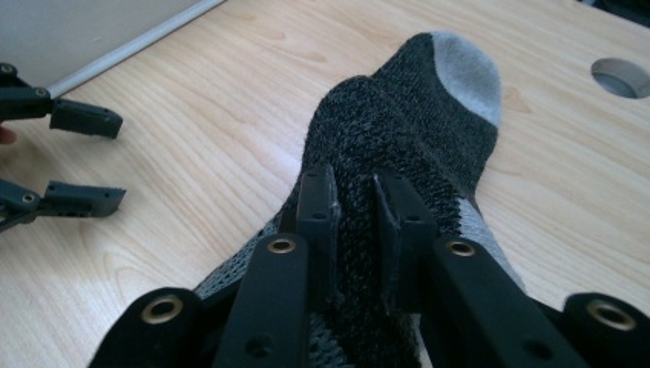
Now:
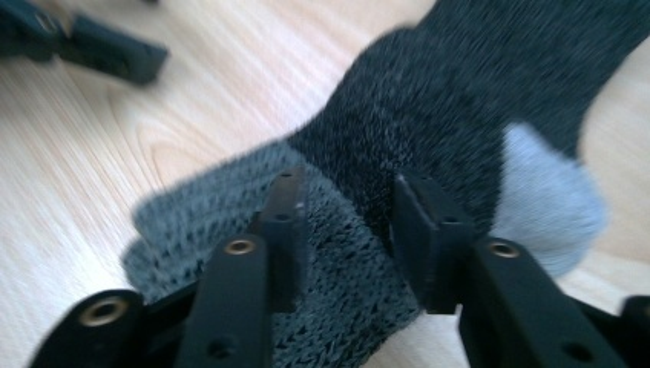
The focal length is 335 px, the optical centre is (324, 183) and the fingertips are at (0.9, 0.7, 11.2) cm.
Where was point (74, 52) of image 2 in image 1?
[51, 211]
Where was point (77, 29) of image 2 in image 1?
[50, 193]
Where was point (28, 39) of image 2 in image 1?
[18, 212]
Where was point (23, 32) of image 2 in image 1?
[15, 210]
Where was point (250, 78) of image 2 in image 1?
[192, 202]
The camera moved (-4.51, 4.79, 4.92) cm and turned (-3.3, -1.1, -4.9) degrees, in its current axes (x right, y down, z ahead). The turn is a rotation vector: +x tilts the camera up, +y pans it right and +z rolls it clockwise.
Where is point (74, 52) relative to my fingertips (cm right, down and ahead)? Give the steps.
Same point in image 1: (51, 211)
Lens distortion: small
Corrected for the turn = (51, 211) rotated by (3.3, 1.1, 4.9) degrees = (61, 169)
Parallax in y = 169 − 52 = 117 px
Pixels from centre = 169 − 183 = -14 px
Depth = (focal length × move down − pixels from centre × move ahead) / parallax = (335 × 4.79 − (-14) × 4.92) / 117 = (1604.65 − (-68.88)) / 117 = 1673.53 / 117 = 14.3 cm
Right of the camera ≈ -10.8 cm
Down from the camera ≈ -5.7 cm
From the fingertips = (right, down, depth) − fingertips = (-10.8, -5.7, 14.3) − (0.9, 0.7, 11.2) = (-11.7, -6.4, 3.1) cm
If I closed now, would that point be between the fingertips? no
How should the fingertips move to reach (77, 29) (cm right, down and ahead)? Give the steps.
Same point in image 1: (50, 193)
Lens distortion: small
Corrected for the turn = (50, 193) rotated by (3.3, 1.1, 4.9) degrees = (61, 151)
Parallax in y = 151 − 29 = 122 px
Pixels from centre = 151 − 183 = -32 px
Depth = (focal length × move down − pixels from centre × move ahead) / parallax = (335 × 4.79 − (-32) × 4.92) / 122 = (1604.65 − (-157.44)) / 122 = 1762.09 / 122 = 14.4 cm
Right of the camera ≈ -10.8 cm
Down from the camera ≈ -6.7 cm
From the fingertips = (right, down, depth) − fingertips = (-10.8, -6.7, 14.4) − (0.9, 0.7, 11.2) = (-11.7, -7.4, 3.2) cm
If I closed now, would that point be between the fingertips? no
